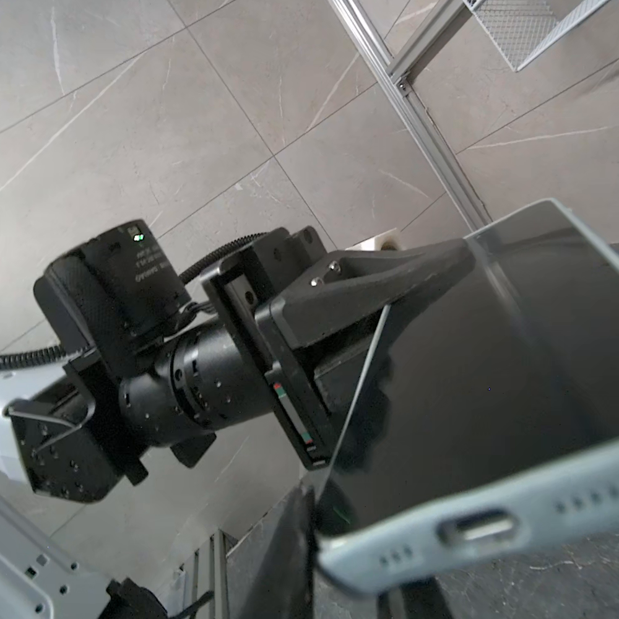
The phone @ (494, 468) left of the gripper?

no

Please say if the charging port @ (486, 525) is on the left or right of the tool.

right

